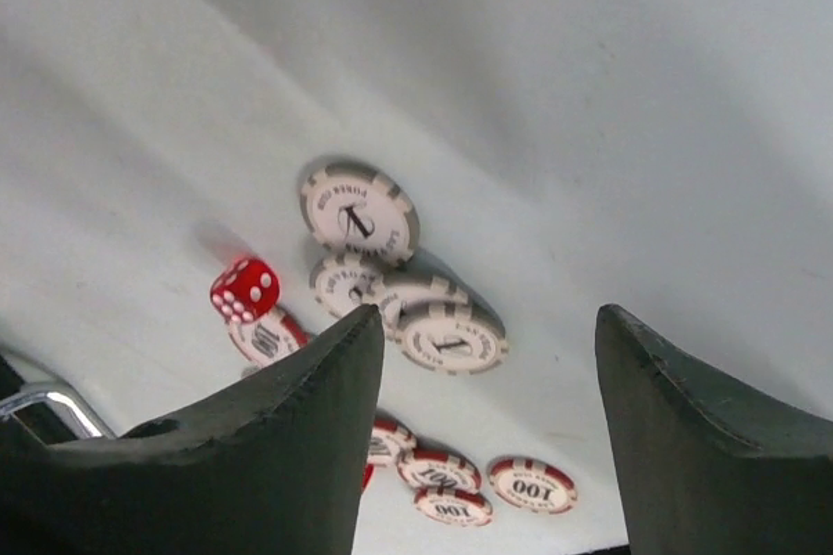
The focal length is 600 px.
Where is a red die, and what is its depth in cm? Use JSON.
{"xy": [245, 288], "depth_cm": 21.2}
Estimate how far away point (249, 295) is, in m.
0.212
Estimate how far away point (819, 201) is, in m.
0.145
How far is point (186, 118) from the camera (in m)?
0.184
